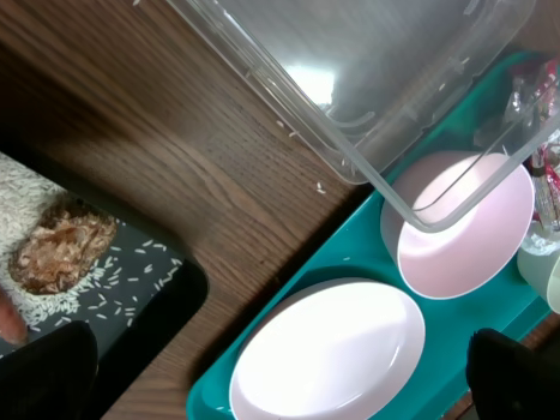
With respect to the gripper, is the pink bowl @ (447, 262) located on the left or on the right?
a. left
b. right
b. right
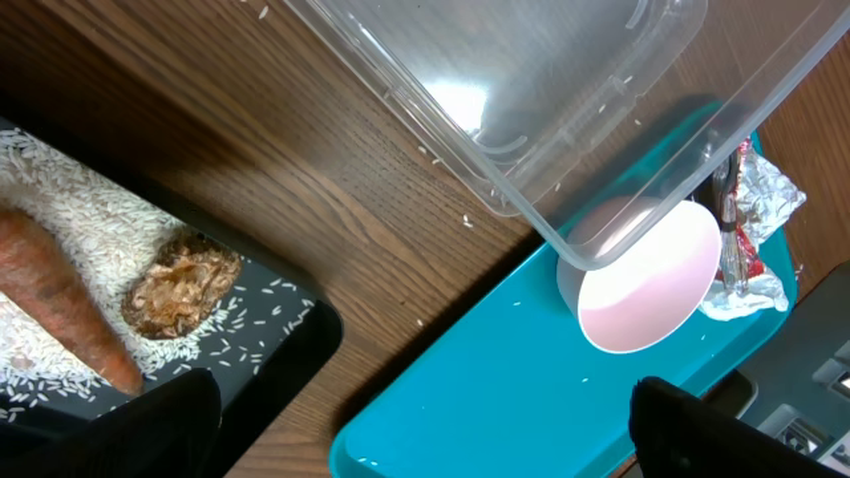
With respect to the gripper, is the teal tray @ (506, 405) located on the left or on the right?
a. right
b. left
a. right
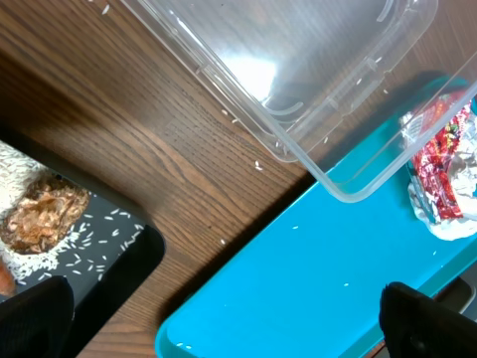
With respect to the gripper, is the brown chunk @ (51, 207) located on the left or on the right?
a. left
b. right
a. left
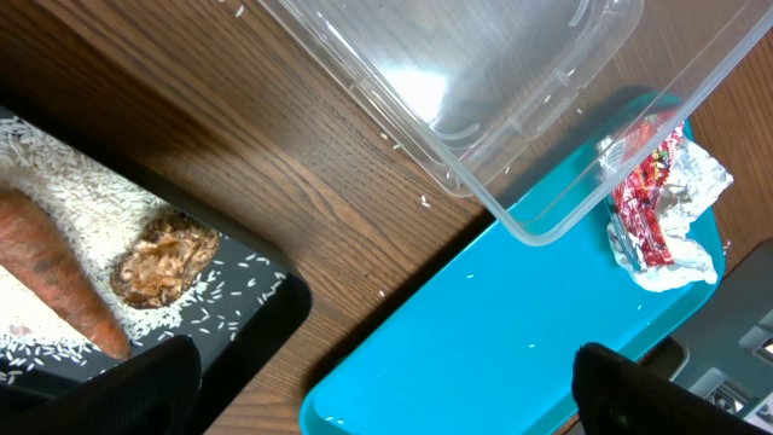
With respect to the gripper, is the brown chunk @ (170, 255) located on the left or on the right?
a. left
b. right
a. left
